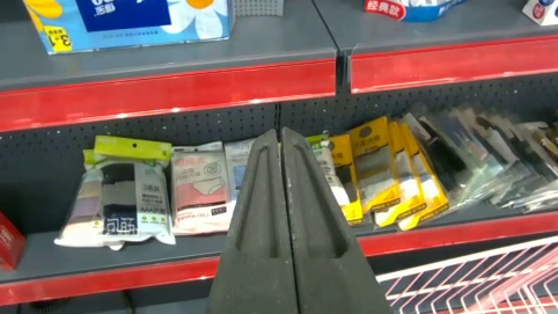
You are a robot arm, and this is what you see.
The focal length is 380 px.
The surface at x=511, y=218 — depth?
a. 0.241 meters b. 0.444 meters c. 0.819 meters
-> c. 0.819 meters
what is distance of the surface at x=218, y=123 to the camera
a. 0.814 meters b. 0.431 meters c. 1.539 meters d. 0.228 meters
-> a. 0.814 meters
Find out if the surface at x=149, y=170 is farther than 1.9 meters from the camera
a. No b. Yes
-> a. No
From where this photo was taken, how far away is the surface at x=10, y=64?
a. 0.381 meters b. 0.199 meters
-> a. 0.381 meters
